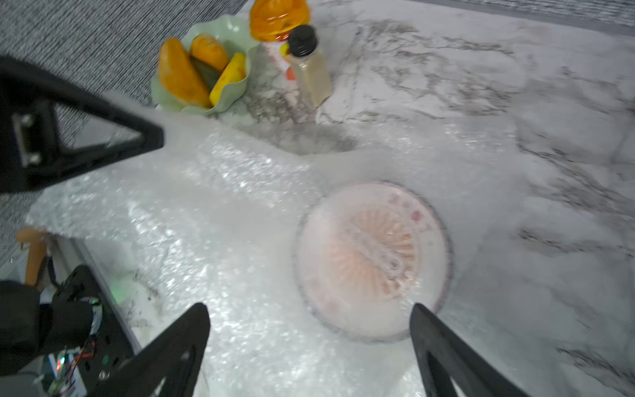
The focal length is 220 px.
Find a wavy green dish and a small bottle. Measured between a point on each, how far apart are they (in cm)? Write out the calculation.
Wavy green dish: at (228, 28), depth ≈ 46.6 cm
Small bottle: at (307, 62), depth ≈ 32.2 cm
Difference across the image ≈ 22.3 cm
Depth difference = 46.6 - 32.2 = 14.4 cm
Straight-line distance = sqrt(difference across the image^2 + depth difference^2) = sqrt(22.3^2 + 14.4^2) = 26.5 cm
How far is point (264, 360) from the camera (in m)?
0.274
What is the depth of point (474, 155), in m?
0.297
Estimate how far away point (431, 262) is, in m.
0.264
